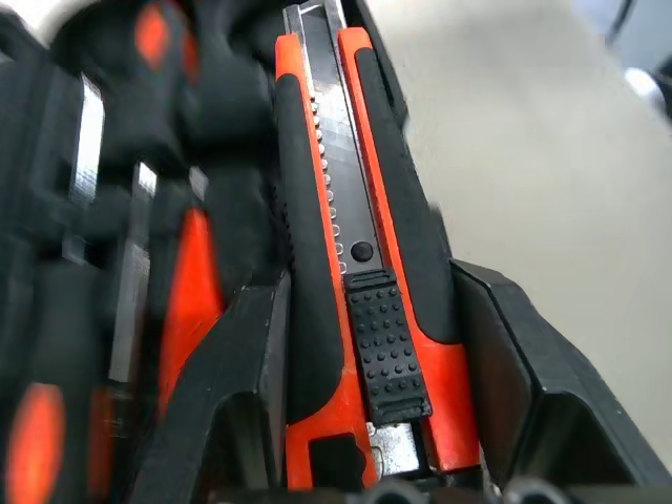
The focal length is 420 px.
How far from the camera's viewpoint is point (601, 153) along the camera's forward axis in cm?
16.2

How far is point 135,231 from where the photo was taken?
5.08 inches

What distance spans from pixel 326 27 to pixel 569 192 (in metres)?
0.11

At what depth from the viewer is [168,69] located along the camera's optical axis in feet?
0.53

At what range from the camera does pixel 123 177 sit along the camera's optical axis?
14.1 centimetres

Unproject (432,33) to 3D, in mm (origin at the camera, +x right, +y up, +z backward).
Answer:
(46, 106, -198)

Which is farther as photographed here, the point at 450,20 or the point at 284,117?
the point at 450,20

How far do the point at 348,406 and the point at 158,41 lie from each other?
0.532ft

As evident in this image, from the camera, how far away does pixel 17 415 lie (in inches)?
4.14

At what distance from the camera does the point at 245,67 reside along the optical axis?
0.16 meters

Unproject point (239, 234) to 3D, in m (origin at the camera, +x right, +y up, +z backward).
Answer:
(-0.029, 0.006, -0.124)

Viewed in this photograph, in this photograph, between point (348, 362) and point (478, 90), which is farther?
point (478, 90)

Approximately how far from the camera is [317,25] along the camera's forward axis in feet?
0.47

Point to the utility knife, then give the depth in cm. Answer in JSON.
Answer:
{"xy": [362, 263], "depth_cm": 10.1}

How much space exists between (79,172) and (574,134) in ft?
0.62

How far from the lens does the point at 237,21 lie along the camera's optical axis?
17.1 cm

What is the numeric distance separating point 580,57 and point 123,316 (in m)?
0.21

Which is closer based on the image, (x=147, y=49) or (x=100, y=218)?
(x=100, y=218)
